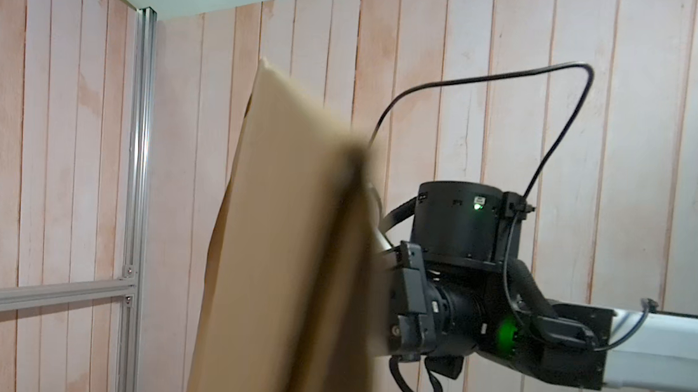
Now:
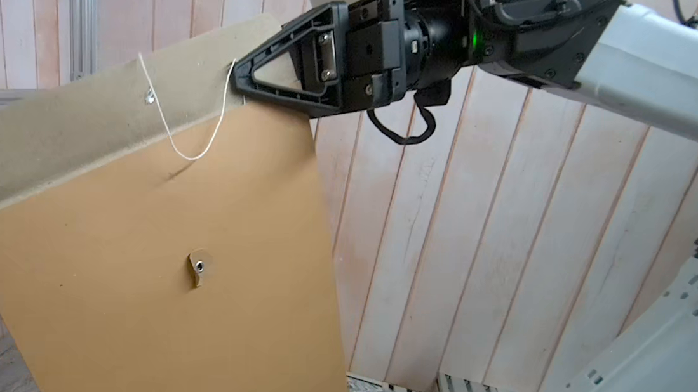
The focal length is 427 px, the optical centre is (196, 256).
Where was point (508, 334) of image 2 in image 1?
out of view
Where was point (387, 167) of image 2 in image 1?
hidden
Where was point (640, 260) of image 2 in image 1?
out of view
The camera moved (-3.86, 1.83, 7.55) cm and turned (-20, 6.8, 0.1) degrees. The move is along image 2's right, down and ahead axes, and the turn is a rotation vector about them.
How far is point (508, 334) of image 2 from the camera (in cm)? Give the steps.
Same point in image 1: out of view, so can't triangulate
Estimated depth: about 69.9 cm
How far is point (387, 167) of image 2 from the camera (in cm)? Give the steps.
Same point in image 1: hidden, so can't triangulate
Estimated depth: about 69.0 cm
